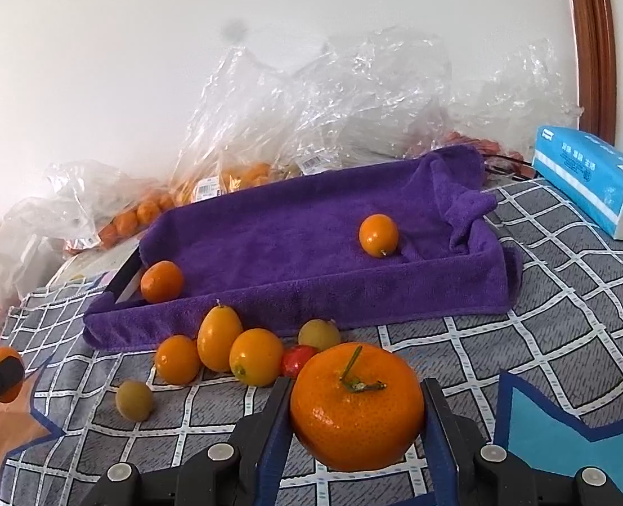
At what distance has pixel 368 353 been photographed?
10.5 cm

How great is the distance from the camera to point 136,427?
0.187 meters

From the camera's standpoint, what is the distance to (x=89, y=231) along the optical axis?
45.1 cm

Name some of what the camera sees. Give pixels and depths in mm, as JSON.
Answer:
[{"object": "blue tissue pack", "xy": [603, 179], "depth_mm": 217}, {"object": "stemmed mandarin", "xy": [356, 405], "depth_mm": 89}, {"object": "purple towel", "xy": [294, 248], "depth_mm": 319}, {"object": "small kumquat", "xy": [377, 234], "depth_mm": 263}]

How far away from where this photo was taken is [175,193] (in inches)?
19.85

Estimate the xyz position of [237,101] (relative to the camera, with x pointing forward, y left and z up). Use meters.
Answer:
(0.454, 0.109, 0.216)

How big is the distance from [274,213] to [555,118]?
1.357 feet

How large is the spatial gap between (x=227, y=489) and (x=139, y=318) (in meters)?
0.204

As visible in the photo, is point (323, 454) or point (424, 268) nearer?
point (323, 454)

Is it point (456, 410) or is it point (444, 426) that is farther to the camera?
point (456, 410)

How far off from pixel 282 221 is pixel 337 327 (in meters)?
0.194

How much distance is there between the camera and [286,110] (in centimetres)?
45.5

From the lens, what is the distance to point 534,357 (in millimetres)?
157

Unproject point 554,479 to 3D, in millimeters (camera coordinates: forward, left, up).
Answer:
(54, -57, -52)

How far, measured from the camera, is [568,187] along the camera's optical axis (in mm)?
275

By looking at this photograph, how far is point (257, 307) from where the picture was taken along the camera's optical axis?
0.217 m

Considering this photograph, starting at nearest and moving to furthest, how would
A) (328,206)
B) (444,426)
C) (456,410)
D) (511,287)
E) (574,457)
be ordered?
(444,426)
(574,457)
(456,410)
(511,287)
(328,206)

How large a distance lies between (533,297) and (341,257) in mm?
153
